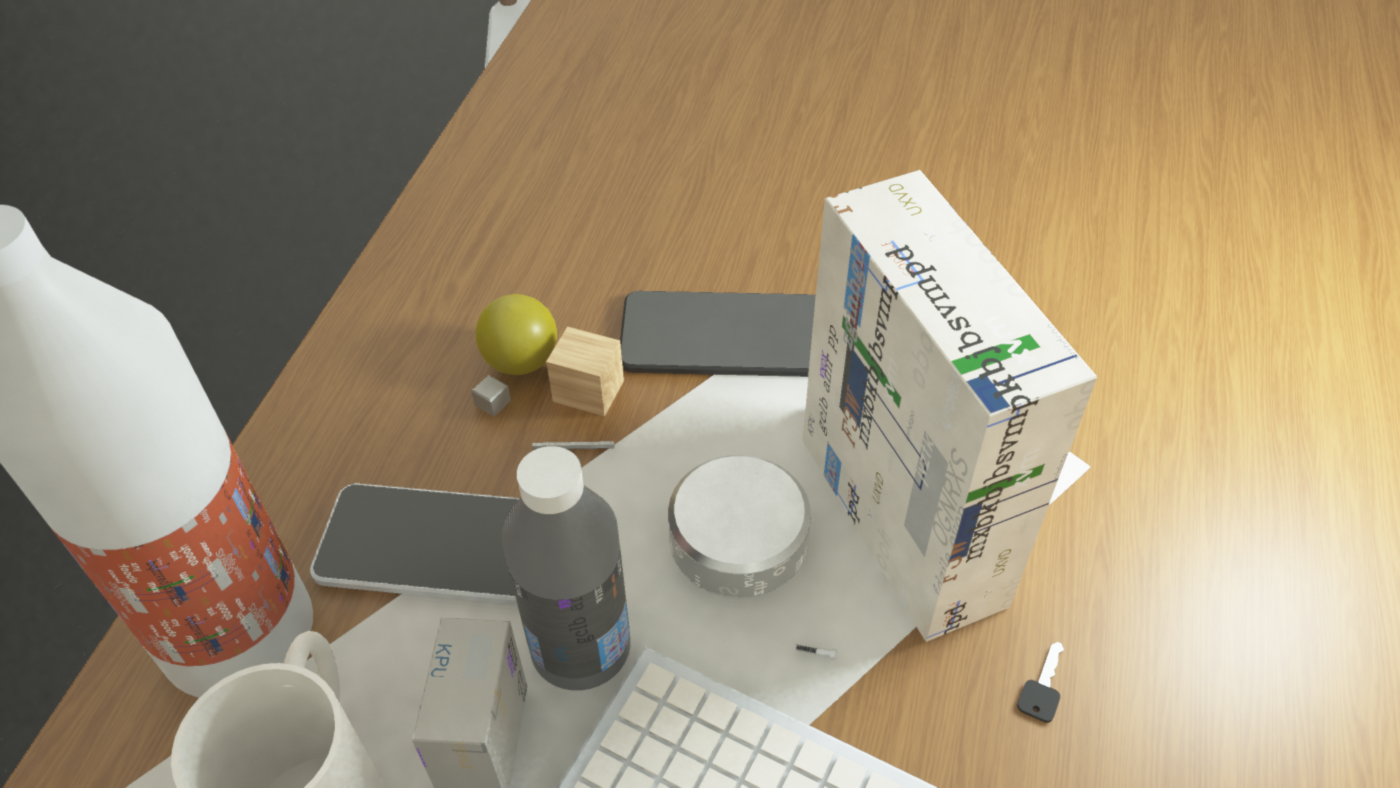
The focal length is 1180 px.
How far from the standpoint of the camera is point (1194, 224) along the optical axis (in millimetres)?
906

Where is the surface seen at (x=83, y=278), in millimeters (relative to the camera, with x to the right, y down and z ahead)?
(-255, -48, 488)

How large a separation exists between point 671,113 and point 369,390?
36.7cm

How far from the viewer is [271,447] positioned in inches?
30.51

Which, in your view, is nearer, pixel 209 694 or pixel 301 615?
pixel 209 694

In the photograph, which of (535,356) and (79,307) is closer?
(79,307)

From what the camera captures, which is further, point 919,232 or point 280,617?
point 280,617

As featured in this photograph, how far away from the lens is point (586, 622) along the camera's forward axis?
606mm

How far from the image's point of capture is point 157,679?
0.67 m

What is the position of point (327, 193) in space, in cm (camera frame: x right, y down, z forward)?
(-73.3, -39.5, 231.8)

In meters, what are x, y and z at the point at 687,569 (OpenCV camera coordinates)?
(-0.007, 0.103, 0.694)

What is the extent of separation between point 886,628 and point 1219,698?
0.610 ft

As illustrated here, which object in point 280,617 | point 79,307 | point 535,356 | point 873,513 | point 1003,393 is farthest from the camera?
point 535,356

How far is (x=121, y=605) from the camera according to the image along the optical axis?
58.7 centimetres

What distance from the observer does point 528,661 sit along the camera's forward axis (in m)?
0.67

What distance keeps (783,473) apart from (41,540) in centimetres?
152.8

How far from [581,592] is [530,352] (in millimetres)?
239

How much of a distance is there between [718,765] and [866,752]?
83mm

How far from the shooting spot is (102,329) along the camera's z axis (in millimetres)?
484

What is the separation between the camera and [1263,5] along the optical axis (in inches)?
43.26

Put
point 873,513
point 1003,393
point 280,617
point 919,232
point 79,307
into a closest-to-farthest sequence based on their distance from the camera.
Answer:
point 79,307 < point 1003,393 < point 919,232 < point 280,617 < point 873,513

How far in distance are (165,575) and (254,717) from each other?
0.271 feet

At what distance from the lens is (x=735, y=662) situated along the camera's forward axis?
67.1cm
